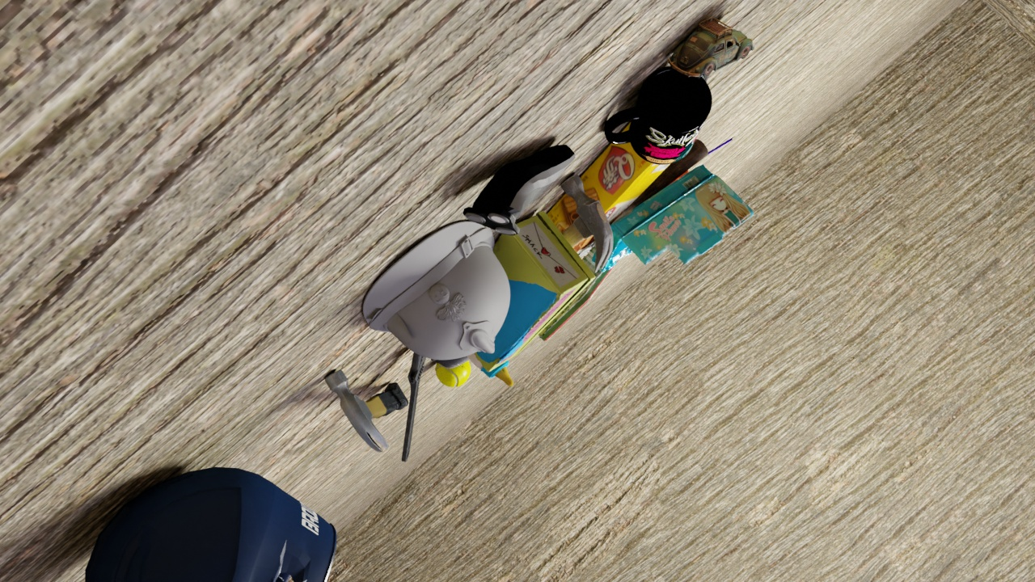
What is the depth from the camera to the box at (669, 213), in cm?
113.2
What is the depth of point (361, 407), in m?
1.086
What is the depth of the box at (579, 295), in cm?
117.3
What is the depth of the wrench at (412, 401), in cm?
118.6
